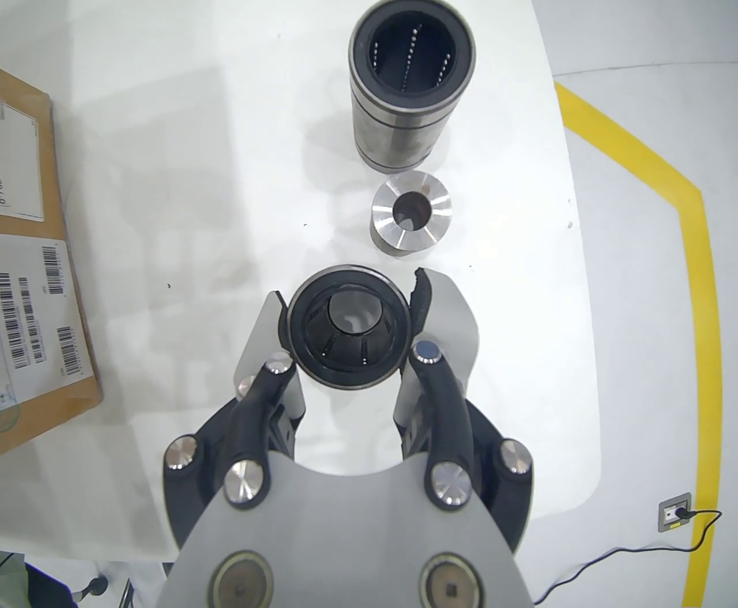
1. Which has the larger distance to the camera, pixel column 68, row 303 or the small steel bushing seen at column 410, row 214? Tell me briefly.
My answer is pixel column 68, row 303.
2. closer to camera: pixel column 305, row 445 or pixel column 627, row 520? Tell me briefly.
It's pixel column 305, row 445.
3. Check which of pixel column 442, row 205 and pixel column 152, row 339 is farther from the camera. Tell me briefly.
Pixel column 152, row 339 is farther.
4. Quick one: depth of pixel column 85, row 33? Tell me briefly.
Approximately 7 inches.
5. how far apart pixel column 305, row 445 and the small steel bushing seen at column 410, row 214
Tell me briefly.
Roughly 7 inches in a straight line.
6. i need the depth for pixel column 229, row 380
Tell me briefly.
8 inches or so.
